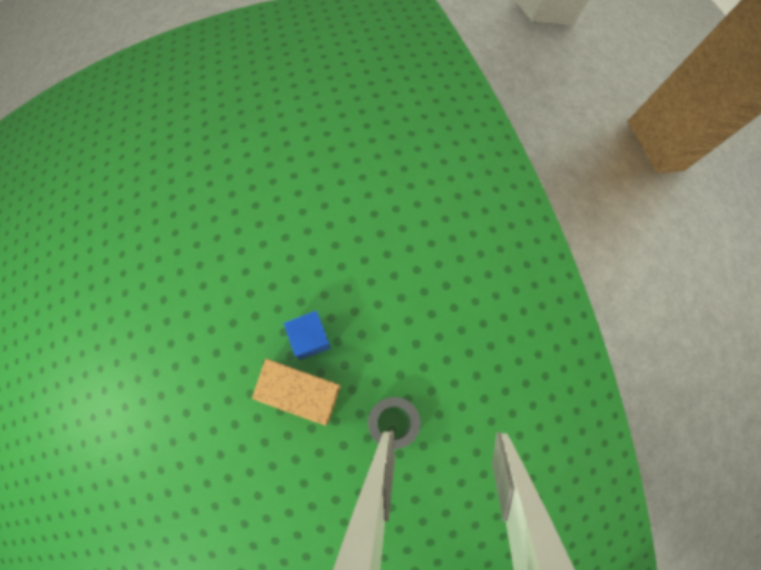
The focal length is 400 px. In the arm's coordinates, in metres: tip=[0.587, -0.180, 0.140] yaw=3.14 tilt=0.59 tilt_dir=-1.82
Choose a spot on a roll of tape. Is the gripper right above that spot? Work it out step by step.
Roll of tape: at (411, 417)
Where the gripper would land: (394, 423)
Error right in the picture ≈ 0.014 m
Error up in the picture ≈ 0.006 m
Picture right, in the arm's axes = (cos(yaw), sin(yaw)) = (cos(3.14), sin(3.14)) = (-1.000, 0.002)
Picture up, in the arm's axes = (-sin(yaw), cos(yaw)) = (-0.002, -1.000)
Move = error right × picture right + error up × picture up = 0.014 × (-1.000, 0.002) + 0.006 × (-0.002, -1.000) = (-0.014, -0.006) m
Target = tip + move = (0.587, -0.180) + (-0.014, -0.006) = (0.573, -0.186) m
Distance to move = √((-0.014)² + (-0.006)²) = 0.015 m
Lined up (within 0.02 m)? 0.015 < 0.02, so yes
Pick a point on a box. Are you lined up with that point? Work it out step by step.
Box: at (296, 392)
Where the gripper would land: (394, 423)
Error right in the picture ≈ -0.093 m
Error up in the picture ≈ 0.027 m
Picture right, in the arm's axes = (cos(yaw), sin(yaw)) = (cos(3.14), sin(3.14)) = (-1.000, 0.002)
Picture up, in the arm's axes = (-sin(yaw), cos(yaw)) = (-0.002, -1.000)
Move = error right × picture right + error up × picture up = -0.093 × (-1.000, 0.002) + 0.027 × (-0.002, -1.000) = (0.093, -0.027) m
Target = tip + move = (0.587, -0.180) + (0.093, -0.027) = (0.680, -0.207) m
Distance to move = √(0.093² + (-0.027)²) = 0.097 m
Lined up (within 0.02 m)? 0.097 ≥ 0.02, so no
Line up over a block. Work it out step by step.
Block: at (306, 336)
Where the gripper would land: (394, 423)
Error right in the picture ≈ -0.085 m
Error up in the picture ≈ 0.078 m
Picture right, in the arm's axes = (cos(yaw), sin(yaw)) = (cos(3.14), sin(3.14)) = (-1.000, 0.002)
Picture up, in the arm's axes = (-sin(yaw), cos(yaw)) = (-0.002, -1.000)
Move = error right × picture right + error up × picture up = -0.085 × (-1.000, 0.002) + 0.078 × (-0.002, -1.000) = (0.085, -0.078) m
Target = tip + move = (0.587, -0.180) + (0.085, -0.078) = (0.672, -0.258) m
Distance to move = √(0.085² + (-0.078)²) = 0.115 m
Lined up to begin with (within 0.02 m)? 0.115 ≥ 0.02, so no
